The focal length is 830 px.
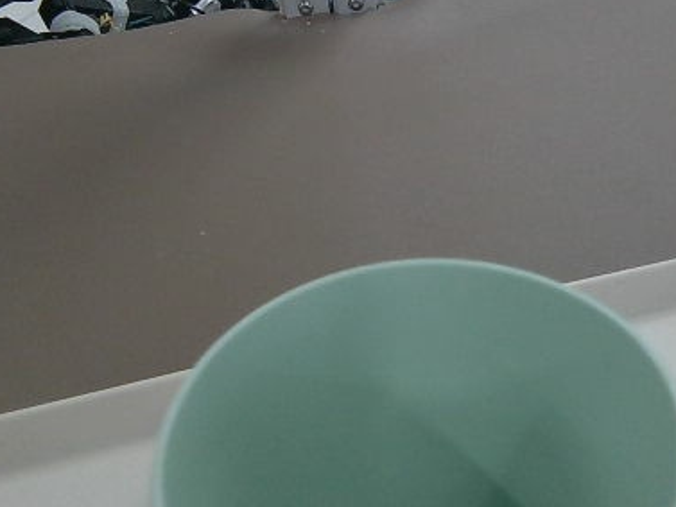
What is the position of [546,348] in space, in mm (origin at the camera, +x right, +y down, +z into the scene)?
(37, 17, 149)

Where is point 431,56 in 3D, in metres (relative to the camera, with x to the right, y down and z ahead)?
(0.053, -0.113, 0.471)

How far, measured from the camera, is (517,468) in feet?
0.546

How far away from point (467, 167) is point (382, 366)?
0.691 feet

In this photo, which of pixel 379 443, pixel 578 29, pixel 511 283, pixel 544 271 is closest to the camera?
pixel 511 283

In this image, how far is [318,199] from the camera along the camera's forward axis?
347mm

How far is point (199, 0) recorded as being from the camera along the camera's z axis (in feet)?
2.716

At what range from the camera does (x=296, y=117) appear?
0.419 metres

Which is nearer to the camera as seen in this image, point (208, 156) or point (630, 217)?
point (630, 217)

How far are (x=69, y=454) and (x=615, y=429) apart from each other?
0.160 m

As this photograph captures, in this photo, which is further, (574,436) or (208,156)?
(208,156)

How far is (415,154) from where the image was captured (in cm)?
37.2

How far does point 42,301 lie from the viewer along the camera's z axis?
307 mm

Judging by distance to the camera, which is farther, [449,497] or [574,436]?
[449,497]

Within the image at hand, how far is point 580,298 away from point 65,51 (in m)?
0.477

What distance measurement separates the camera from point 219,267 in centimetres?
31.3

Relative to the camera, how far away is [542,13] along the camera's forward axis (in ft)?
1.685

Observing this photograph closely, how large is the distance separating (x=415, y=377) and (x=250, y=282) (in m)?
0.149

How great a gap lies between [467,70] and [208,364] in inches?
13.58

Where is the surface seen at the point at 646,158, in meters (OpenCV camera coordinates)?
(0.131, -0.040, 0.346)

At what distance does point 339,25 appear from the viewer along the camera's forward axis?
0.529m

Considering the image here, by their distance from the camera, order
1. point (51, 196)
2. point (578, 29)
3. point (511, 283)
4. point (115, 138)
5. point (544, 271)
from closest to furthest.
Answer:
point (511, 283)
point (544, 271)
point (51, 196)
point (115, 138)
point (578, 29)

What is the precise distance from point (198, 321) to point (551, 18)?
32.7cm
